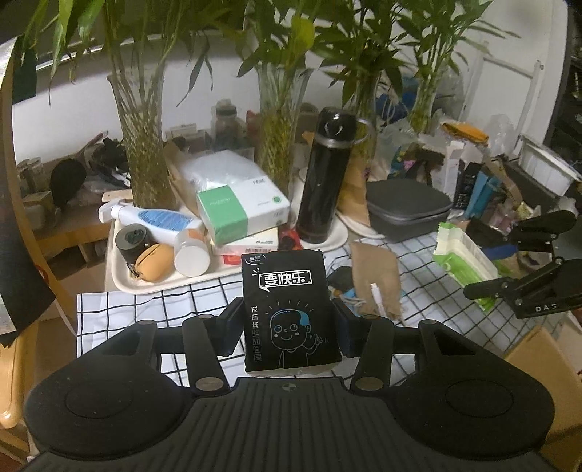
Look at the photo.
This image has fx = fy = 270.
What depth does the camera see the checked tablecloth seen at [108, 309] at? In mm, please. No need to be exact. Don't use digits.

Three hundred twenty-seven millimetres.

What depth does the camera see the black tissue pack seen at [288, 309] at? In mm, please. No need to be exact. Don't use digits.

One hundred thirty-seven millimetres.

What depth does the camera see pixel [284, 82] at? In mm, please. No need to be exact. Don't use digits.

Four hundred ten millimetres.

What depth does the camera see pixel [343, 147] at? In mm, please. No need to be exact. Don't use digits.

Three hundred eighty-seven millimetres.

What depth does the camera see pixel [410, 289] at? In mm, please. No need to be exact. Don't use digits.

Four hundred thirty-three millimetres.

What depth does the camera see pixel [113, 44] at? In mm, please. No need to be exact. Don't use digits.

Two hundred fifty-six millimetres.

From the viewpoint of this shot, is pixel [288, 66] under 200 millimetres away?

Nope.

